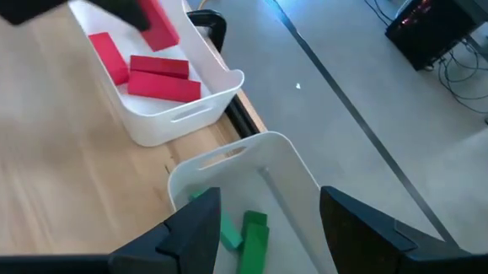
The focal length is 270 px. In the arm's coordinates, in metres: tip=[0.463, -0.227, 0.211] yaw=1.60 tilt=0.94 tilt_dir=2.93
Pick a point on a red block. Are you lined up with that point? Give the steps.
Red block: pixel (112, 60)
Where the gripper would land if lowered straight down: (196, 268)
Error right in the picture ~ -0.133 m
Error up in the picture ~ 0.230 m
Picture right, in the arm's axes = (cos(yaw), sin(yaw)) = (cos(1.60), sin(1.60)) = (-0.029, 1.000)
Picture up, in the arm's axes = (-sin(yaw), cos(yaw)) = (-1.000, -0.029)
Move = error right * picture right + error up * picture up = -0.133 * (-0.029, 1.000) + 0.230 * (-1.000, -0.029) = (-0.226, -0.140) m
Goal = tip + move = (0.463, -0.227) + (-0.226, -0.140) = (0.237, -0.367) m
Length of the move = sqrt((-0.226)**2 + (-0.140)**2) = 0.266 m
Lined up (within 0.02 m)? 0.266 >= 0.02, so no
